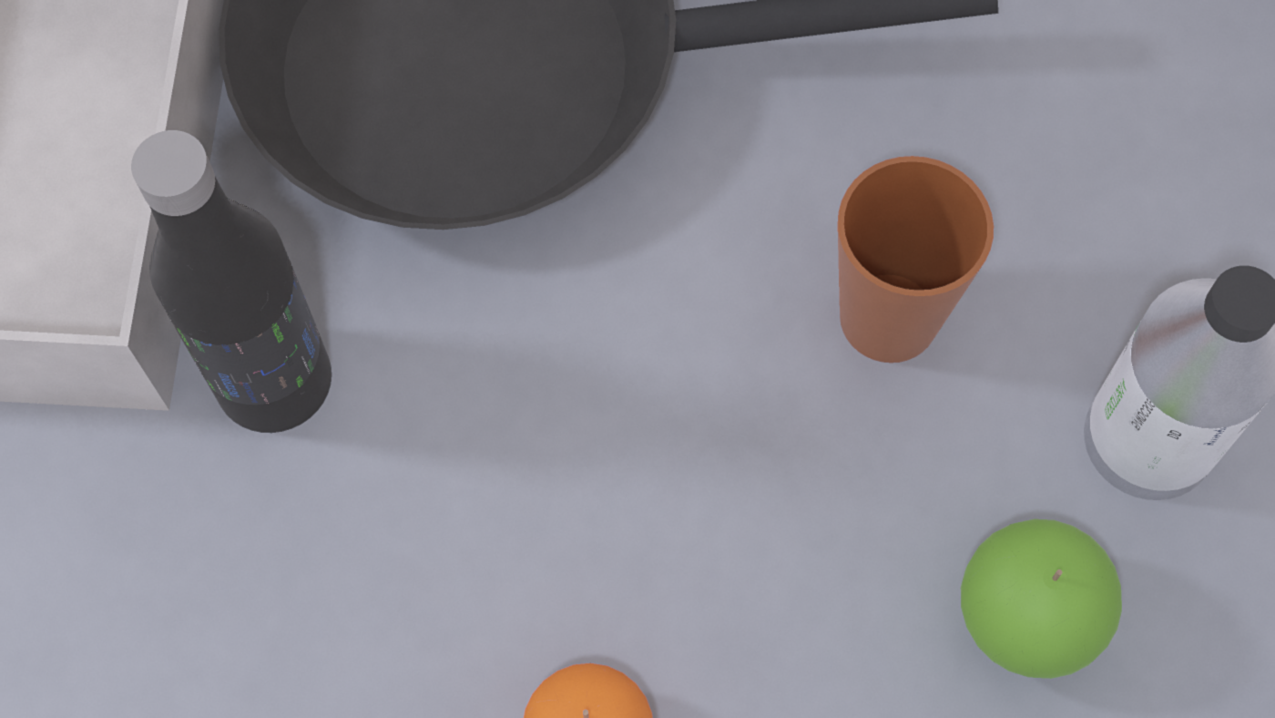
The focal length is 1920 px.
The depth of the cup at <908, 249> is 97.4 centimetres.
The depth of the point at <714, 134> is 103.5 centimetres.
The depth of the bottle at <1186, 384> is 84.1 centimetres.
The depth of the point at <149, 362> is 93.6 centimetres.
